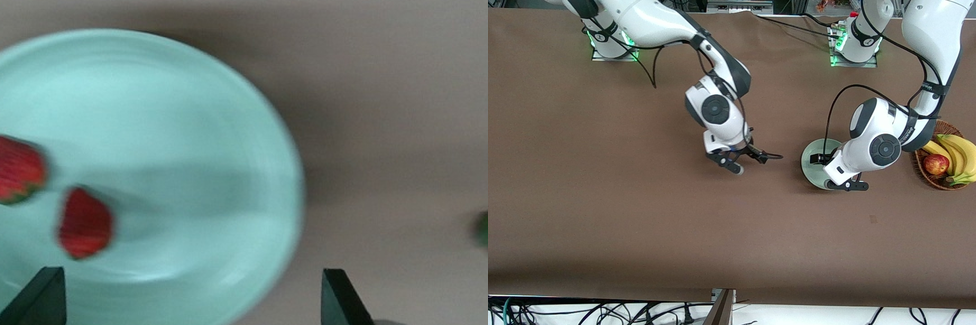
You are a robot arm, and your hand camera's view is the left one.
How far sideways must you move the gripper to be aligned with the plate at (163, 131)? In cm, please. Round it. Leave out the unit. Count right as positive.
-2
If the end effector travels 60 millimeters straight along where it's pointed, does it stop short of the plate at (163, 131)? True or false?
True
